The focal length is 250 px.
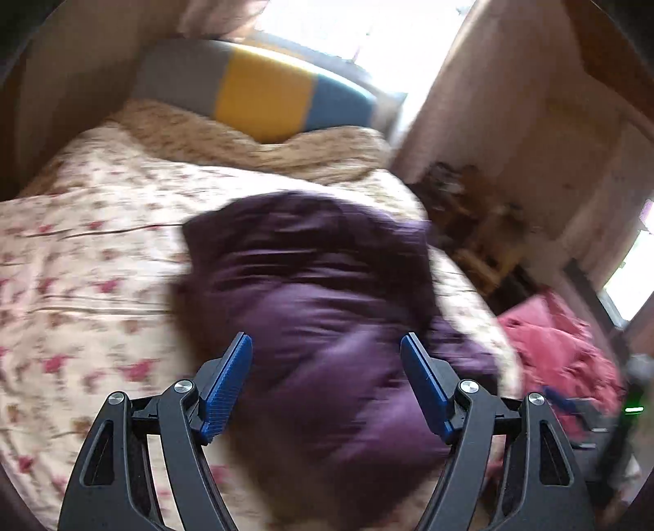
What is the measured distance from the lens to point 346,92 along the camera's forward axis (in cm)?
96.9

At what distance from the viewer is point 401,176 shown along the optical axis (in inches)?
58.31

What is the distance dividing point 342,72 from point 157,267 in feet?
4.748

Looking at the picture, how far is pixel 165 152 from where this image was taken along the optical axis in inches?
27.89

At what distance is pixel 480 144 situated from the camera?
68.47 inches

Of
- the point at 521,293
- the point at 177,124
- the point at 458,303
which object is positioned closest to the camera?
the point at 458,303

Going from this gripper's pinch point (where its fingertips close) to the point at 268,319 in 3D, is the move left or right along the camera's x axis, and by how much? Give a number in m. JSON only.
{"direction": "left", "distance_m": 0.043}

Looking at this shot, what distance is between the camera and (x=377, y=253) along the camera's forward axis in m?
0.233

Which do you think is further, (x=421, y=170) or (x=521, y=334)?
(x=421, y=170)

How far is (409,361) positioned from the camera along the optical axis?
10.2 centimetres

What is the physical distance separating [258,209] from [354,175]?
0.986 metres

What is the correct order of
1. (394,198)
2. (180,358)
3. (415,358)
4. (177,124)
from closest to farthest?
(415,358)
(180,358)
(177,124)
(394,198)

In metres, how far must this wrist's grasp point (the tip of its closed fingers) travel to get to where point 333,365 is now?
0.043

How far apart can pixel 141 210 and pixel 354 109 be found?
3.612 feet

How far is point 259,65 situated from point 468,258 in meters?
1.610

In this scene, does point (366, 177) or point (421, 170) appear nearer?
point (366, 177)

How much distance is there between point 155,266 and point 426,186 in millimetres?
1791

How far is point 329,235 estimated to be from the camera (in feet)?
0.758

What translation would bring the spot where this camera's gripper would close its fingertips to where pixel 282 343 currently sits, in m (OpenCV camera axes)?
(-0.031, 0.015, 0.041)

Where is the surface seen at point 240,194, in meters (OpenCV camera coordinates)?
(-0.204, -0.186, 0.550)

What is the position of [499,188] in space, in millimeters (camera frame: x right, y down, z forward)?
(1919, -935, 2201)

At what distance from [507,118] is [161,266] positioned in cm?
268.1

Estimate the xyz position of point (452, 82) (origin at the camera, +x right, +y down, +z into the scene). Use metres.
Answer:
(0.773, -1.169, 1.062)

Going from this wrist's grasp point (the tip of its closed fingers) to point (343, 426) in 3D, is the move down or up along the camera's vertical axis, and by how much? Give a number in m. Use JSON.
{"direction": "down", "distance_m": 0.064}

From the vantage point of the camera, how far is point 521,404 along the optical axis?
6.1cm

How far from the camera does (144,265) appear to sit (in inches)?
10.28

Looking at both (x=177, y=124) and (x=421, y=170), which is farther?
(x=421, y=170)
